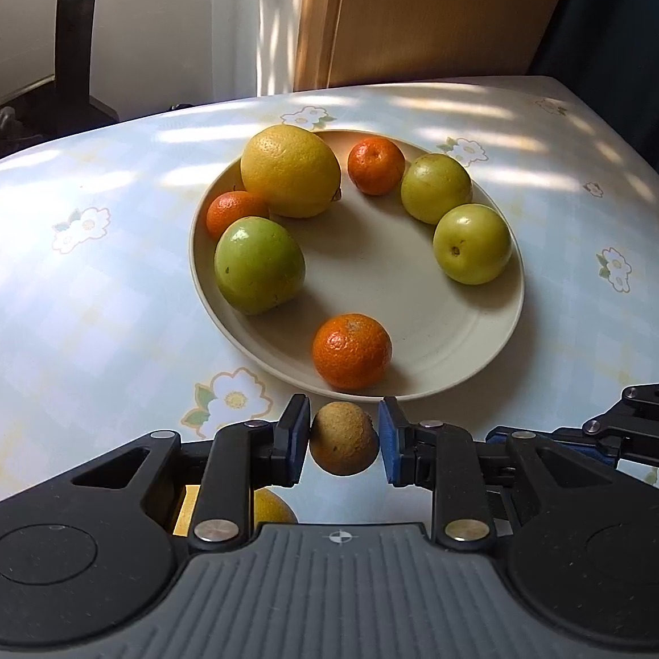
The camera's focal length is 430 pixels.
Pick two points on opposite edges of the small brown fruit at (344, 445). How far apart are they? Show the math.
True span ≈ 2.7 cm
Edge pixels: (344, 402), (344, 476)
Apparent span = 476 - 402 = 74 px
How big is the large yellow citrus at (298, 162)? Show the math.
True span ≈ 5.0 cm
Edge pixels: (264, 202), (320, 138)
Apparent span = √((320 - 264)² + (202 - 138)²) = 85 px
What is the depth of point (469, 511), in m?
0.064
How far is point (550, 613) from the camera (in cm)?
3.8
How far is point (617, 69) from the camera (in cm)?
42.9
